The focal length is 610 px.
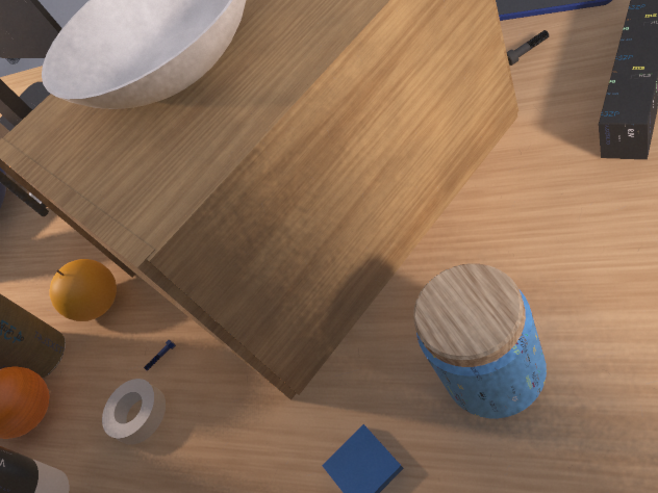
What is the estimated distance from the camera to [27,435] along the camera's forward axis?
0.644 meters

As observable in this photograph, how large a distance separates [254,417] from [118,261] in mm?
268

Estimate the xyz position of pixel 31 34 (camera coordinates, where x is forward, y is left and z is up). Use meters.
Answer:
(0.794, 0.390, 0.278)

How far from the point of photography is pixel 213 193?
15.49 inches

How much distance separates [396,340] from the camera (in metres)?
0.535

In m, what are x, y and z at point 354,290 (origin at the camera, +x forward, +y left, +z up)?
(0.542, -0.023, -0.040)

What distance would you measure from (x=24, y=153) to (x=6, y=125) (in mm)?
647

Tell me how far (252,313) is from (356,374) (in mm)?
125

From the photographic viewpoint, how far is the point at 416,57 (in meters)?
0.483

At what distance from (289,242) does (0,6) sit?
1.901 feet

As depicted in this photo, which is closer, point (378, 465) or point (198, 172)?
point (198, 172)

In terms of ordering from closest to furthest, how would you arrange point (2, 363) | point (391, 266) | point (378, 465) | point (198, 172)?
point (198, 172), point (378, 465), point (391, 266), point (2, 363)

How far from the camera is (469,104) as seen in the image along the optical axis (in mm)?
558

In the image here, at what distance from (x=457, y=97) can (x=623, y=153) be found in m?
0.157

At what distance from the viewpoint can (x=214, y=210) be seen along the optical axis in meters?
0.399

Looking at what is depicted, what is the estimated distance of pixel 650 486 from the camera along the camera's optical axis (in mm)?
399

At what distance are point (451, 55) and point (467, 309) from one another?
232mm

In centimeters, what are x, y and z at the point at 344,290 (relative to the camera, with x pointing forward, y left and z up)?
(53.1, -1.3, -3.9)

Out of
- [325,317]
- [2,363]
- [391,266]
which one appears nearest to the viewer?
[325,317]

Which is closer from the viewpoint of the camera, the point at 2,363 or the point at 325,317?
the point at 325,317

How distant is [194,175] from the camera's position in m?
0.411

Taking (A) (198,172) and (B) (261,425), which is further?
(B) (261,425)

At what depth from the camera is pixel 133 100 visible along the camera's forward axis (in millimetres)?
437
